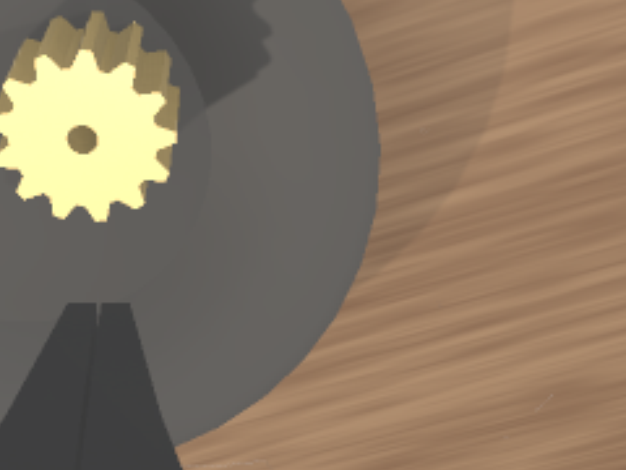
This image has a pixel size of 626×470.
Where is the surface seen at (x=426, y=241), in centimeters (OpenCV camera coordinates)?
(2.7, 0.2, 26.9)

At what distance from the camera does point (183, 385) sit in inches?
10.50

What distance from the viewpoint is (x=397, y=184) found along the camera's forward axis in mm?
261

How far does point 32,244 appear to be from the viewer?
25.7 cm

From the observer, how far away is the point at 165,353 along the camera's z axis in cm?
26.6

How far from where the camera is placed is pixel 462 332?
283 millimetres

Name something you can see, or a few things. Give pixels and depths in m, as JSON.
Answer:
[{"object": "gear", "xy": [95, 100], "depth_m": 0.215}]

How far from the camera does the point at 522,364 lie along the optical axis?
11.38 inches

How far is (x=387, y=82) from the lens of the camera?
0.814 feet

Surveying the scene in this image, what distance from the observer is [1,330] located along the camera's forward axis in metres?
0.267
